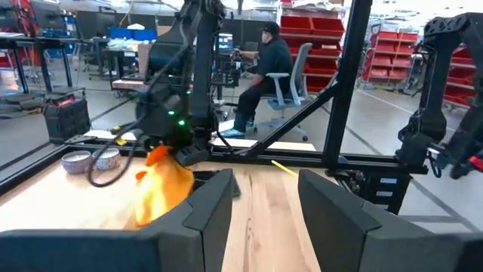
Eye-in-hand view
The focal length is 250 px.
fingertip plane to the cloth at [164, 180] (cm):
30.8
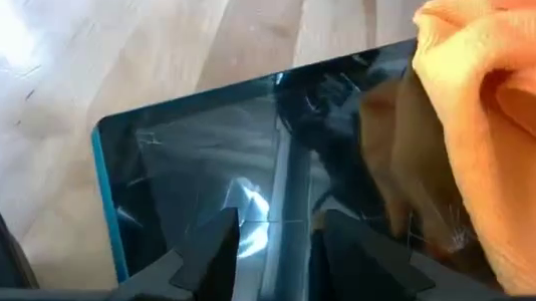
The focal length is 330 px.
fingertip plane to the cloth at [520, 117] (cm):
4.6
